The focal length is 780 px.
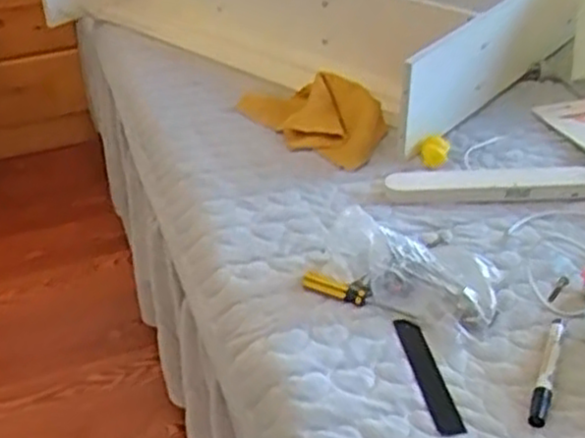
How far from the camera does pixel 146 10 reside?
1394 millimetres

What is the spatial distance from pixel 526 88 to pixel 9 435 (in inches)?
37.82

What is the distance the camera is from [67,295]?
1502 millimetres

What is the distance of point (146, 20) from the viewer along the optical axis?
1.397 meters

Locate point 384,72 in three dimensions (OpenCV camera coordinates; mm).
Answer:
(138, -219, 1169)

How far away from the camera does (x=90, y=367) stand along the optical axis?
1328 millimetres

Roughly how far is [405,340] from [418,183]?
0.262 meters

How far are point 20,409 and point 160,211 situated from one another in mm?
510

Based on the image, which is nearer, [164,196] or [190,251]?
[190,251]

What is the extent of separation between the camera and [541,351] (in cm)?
70.8

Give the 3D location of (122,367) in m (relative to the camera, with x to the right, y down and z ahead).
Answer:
(-0.285, 0.250, 1.304)

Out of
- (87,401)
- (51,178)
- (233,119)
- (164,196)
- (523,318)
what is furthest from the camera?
(51,178)

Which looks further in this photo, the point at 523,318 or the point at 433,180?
the point at 433,180

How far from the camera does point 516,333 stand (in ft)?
2.436

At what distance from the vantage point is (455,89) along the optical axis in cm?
115.0

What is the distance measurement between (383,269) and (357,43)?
53.8 cm

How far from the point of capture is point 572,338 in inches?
28.70

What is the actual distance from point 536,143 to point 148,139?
1.732ft

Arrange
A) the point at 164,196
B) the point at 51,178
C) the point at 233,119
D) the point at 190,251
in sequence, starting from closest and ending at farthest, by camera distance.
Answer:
the point at 190,251, the point at 164,196, the point at 233,119, the point at 51,178

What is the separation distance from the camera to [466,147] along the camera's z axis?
1040 mm

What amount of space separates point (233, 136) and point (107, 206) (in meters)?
0.603

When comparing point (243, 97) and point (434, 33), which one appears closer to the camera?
point (434, 33)

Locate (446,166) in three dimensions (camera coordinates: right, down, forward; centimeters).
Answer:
(19.9, -6.8, 101.3)
